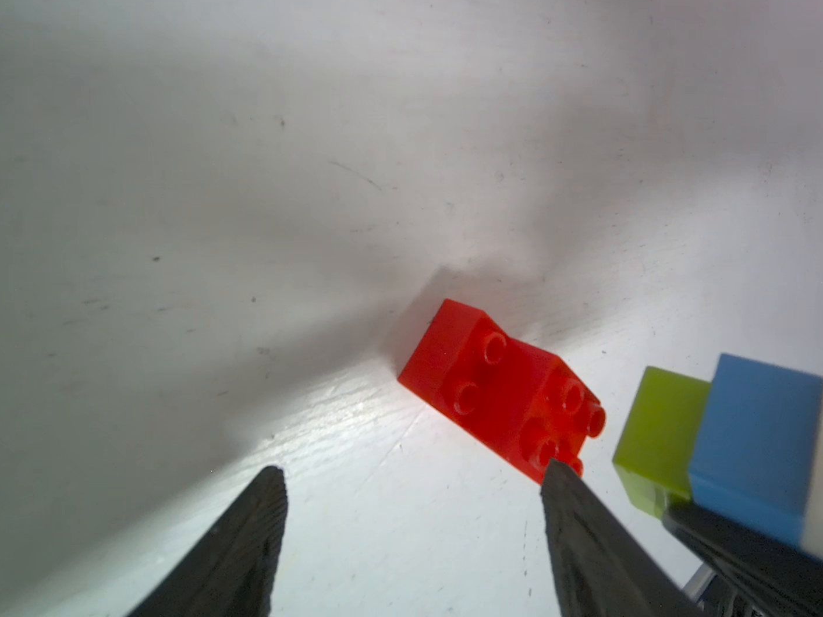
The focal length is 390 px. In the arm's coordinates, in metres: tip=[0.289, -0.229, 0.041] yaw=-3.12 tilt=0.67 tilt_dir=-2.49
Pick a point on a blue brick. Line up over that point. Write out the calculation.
Blue brick: at (754, 444)
Going straight down, the gripper lands at: (363, 426)
Error right in the picture ≈ 0.070 m
Error up in the picture ≈ 0.008 m, ignoring height (the point only appears below the landing spot because of the viewpoint)
Picture right, in the arm's axes = (cos(yaw), sin(yaw)) = (cos(-3.12), sin(-3.12)) = (-1.000, -0.022)
Picture up, in the arm's axes = (-sin(yaw), cos(yaw)) = (0.022, -1.000)
Move = error right * picture right + error up * picture up = 0.070 * (-1.000, -0.022) + 0.008 * (0.022, -1.000) = (-0.070, -0.010) m
Goal = tip + move = (0.289, -0.229) + (-0.070, -0.010) = (0.219, -0.239) m
Length of the move = sqrt((-0.070)^2 + (-0.010)^2) = 0.071 m
Lined up before the move (within 0.02 m)? 0.071 >= 0.02, so no
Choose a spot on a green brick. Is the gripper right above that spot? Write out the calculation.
Green brick: at (657, 438)
Going straight down, the gripper lands at: (363, 426)
Error right in the picture ≈ 0.071 m
Error up in the picture ≈ -0.001 m
Picture right, in the arm's axes = (cos(yaw), sin(yaw)) = (cos(-3.12), sin(-3.12)) = (-1.000, -0.022)
Picture up, in the arm's axes = (-sin(yaw), cos(yaw)) = (0.022, -1.000)
Move = error right * picture right + error up * picture up = 0.071 * (-1.000, -0.022) + (-0.001) * (0.022, -1.000) = (-0.071, -0.001) m
Goal = tip + move = (0.289, -0.229) + (-0.071, -0.001) = (0.218, -0.230) m
Length of the move = sqrt((-0.071)^2 + (-0.001)^2) = 0.071 m
Lined up (within 0.02 m)? 0.071 >= 0.02, so no
